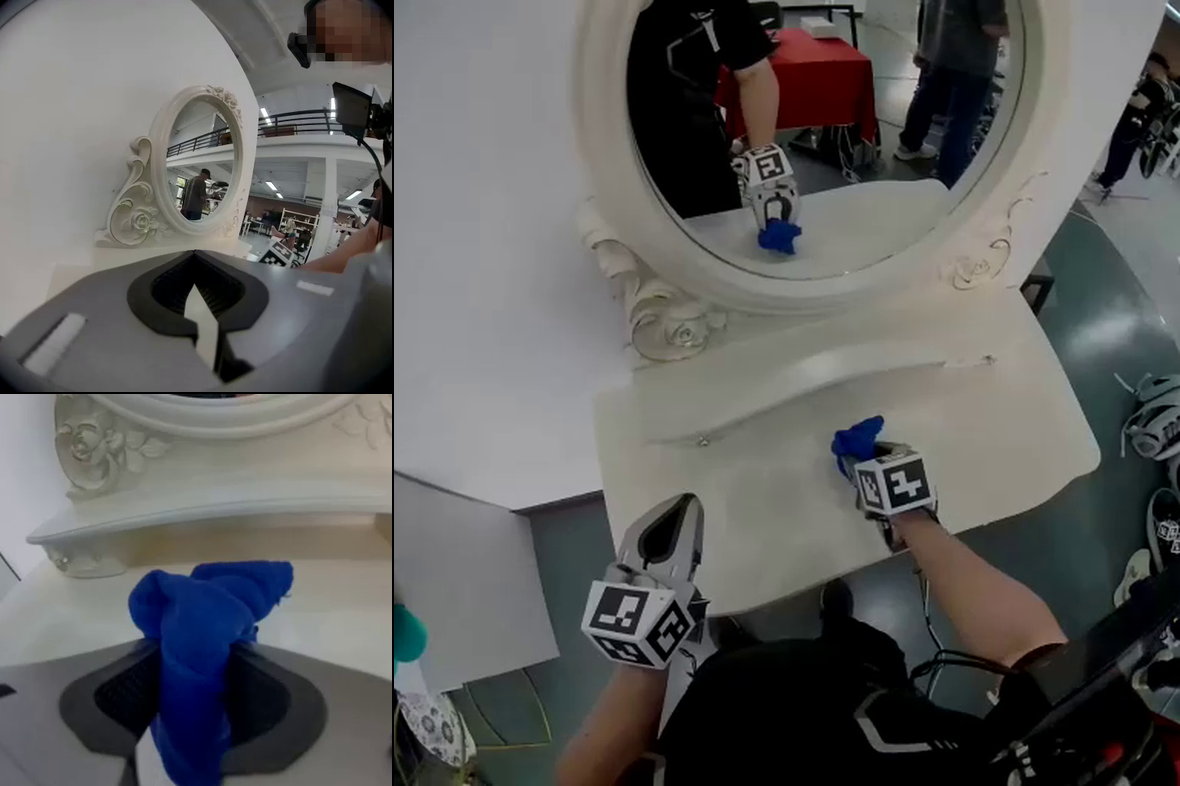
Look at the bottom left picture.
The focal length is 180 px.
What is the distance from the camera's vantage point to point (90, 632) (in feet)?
0.658

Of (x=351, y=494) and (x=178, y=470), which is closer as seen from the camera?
(x=351, y=494)

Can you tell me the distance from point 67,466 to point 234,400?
30.5cm

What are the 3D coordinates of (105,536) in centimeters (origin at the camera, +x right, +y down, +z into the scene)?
(-11.7, -6.6, 21.4)

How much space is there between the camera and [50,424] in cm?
21.5

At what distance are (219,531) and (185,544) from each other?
0.191 ft

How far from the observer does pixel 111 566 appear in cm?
24.8

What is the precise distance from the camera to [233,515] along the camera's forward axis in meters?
0.147

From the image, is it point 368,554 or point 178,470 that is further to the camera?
point 178,470

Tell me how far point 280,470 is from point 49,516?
56.9cm

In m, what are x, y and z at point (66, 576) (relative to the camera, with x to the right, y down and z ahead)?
(-0.232, -0.016, 0.292)

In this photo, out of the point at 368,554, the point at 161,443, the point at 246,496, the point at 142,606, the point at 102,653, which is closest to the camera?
the point at 102,653

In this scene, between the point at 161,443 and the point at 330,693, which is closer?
the point at 330,693

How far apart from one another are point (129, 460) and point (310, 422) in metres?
0.259

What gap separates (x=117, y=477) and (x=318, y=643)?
348mm

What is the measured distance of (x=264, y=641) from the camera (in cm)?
15.4

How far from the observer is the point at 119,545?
0.787 ft

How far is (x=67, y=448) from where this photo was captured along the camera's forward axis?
221 mm

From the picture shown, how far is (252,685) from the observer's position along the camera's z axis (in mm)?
82

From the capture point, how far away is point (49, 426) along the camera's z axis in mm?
219

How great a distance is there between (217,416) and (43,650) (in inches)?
14.02

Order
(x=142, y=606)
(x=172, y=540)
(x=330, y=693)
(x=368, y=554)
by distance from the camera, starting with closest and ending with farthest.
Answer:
(x=330, y=693)
(x=142, y=606)
(x=368, y=554)
(x=172, y=540)

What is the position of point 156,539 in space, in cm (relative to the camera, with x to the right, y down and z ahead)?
(-7.0, -8.7, 30.8)
